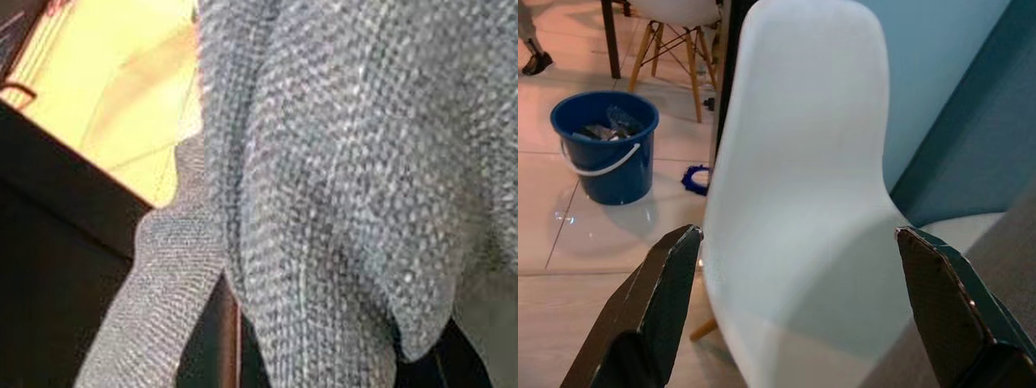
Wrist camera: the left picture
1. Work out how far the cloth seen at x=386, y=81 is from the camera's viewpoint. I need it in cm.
Estimated at 5.6 centimetres.
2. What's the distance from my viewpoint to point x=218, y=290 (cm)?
It's roughly 8.3 centimetres from the lens.
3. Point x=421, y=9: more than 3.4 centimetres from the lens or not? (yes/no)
Yes.
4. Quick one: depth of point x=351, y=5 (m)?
The camera is 0.056 metres from point x=351, y=5.
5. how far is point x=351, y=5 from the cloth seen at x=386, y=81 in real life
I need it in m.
Looks like 0.007 metres.
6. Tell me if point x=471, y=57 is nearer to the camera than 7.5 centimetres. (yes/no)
Yes.
